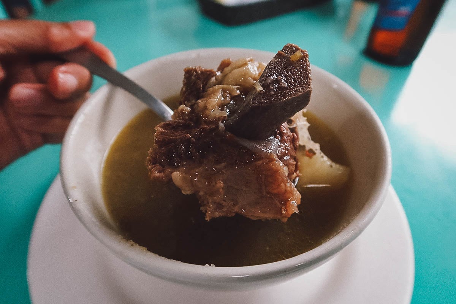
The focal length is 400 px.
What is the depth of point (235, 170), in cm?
14.9
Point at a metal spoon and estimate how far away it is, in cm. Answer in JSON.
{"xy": [113, 78], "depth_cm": 19.8}
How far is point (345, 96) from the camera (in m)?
0.191
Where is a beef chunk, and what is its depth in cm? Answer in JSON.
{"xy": [228, 152], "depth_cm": 15.0}
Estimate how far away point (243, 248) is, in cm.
16.3
